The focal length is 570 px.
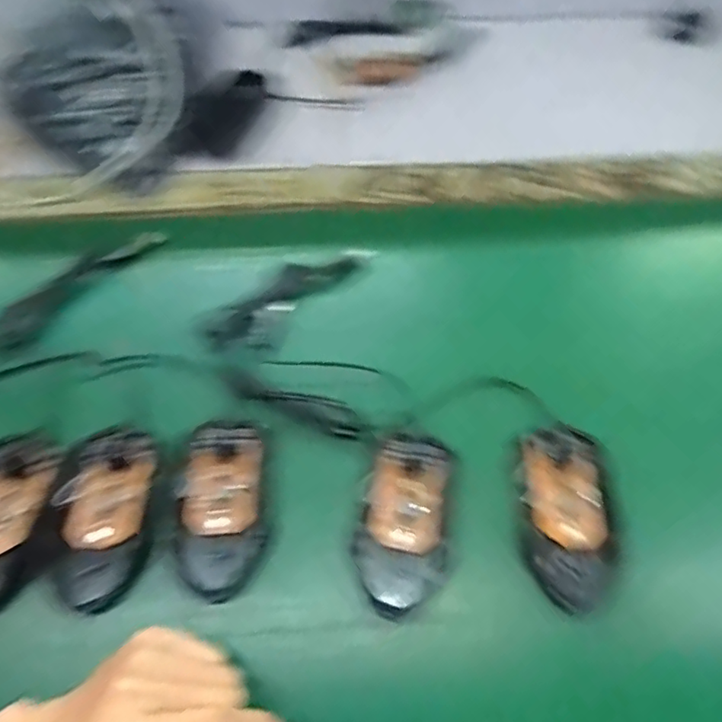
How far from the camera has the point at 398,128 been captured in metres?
0.612

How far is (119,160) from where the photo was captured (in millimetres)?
502

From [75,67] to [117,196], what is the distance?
0.107 metres

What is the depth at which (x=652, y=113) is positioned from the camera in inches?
24.90

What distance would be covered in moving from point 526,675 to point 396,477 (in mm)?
289

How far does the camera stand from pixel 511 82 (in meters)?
0.613

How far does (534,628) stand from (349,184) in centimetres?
44.7

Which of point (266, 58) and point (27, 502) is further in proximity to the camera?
point (266, 58)

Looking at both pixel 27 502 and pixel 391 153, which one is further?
pixel 391 153

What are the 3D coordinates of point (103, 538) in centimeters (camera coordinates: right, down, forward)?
(-15.9, 11.1, 36.6)

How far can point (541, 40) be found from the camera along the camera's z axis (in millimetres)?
602

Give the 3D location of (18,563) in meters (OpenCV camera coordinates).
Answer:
(-0.211, 0.125, 0.368)

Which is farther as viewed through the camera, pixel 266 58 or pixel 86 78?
pixel 266 58

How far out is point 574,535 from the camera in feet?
1.155

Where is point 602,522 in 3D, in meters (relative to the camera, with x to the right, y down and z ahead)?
(0.155, 0.103, 0.355)

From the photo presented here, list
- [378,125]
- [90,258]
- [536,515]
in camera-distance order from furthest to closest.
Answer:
[378,125] > [90,258] > [536,515]

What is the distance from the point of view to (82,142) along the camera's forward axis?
0.509m

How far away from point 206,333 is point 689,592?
479 millimetres

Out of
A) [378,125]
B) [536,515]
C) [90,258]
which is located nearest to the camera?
[536,515]

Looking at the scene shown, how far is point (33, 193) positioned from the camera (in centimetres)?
52.5

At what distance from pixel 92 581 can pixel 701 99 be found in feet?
2.478

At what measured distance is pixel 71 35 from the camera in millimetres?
502

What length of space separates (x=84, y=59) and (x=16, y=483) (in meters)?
0.353
